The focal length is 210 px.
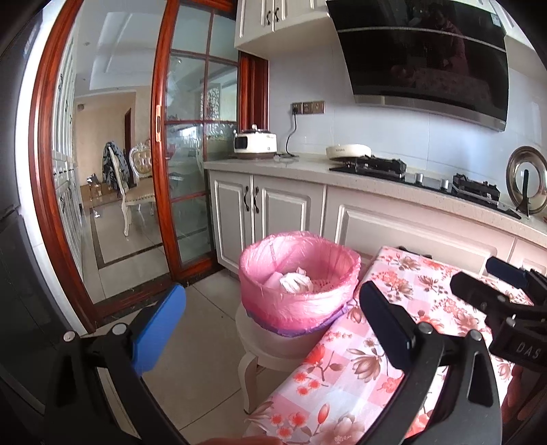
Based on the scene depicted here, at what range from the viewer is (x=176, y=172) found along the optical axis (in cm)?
123.7

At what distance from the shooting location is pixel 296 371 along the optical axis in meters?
0.262

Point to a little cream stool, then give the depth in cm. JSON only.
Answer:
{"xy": [259, 349], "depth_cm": 44.6}

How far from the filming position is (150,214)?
2.769m

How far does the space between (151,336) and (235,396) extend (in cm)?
88.6

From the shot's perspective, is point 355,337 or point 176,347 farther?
point 176,347

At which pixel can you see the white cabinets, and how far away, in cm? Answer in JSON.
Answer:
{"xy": [266, 212], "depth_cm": 99.6}

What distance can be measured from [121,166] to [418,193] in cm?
266.6

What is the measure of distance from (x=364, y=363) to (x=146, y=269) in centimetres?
173.1

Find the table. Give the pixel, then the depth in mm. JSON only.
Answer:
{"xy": [342, 376], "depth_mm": 244}

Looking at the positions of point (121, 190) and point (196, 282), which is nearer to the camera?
point (196, 282)

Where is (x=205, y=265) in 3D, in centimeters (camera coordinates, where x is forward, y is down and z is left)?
(151.3, 29.9, 50.5)

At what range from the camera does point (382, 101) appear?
0.883 metres

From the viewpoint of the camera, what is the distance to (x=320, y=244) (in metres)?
0.515

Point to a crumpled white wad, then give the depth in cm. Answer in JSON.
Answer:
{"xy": [295, 282], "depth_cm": 40.4}

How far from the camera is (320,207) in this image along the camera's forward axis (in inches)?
31.39

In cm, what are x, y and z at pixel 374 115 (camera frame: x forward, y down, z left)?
(101.1, -63.8, -59.6)

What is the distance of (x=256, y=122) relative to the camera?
1528 mm

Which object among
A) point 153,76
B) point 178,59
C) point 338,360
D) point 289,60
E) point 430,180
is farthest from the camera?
point 289,60

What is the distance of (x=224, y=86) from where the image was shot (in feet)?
4.235

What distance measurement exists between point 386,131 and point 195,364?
1.579 metres
